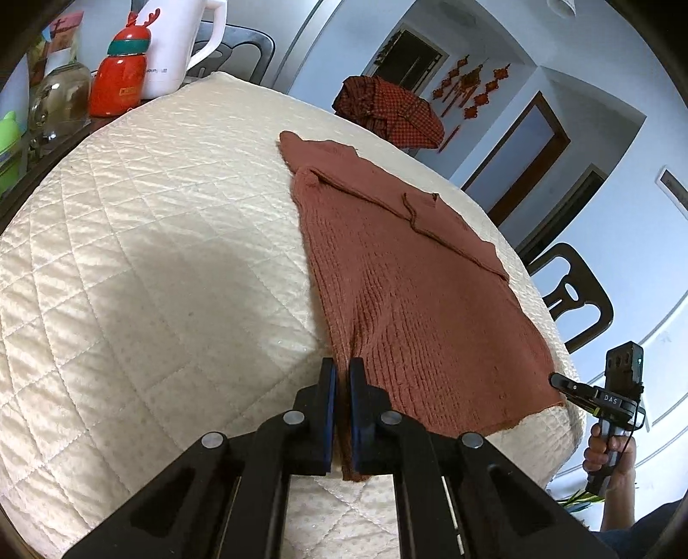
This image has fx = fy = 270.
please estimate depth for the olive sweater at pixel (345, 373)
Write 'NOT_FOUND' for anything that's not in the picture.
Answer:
NOT_FOUND
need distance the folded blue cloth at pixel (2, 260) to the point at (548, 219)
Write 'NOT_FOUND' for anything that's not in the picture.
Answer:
NOT_FOUND
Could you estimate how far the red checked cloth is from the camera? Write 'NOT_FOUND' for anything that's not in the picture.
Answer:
approximately 0.894 m
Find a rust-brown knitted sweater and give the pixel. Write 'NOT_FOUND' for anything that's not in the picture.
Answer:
(409, 280)
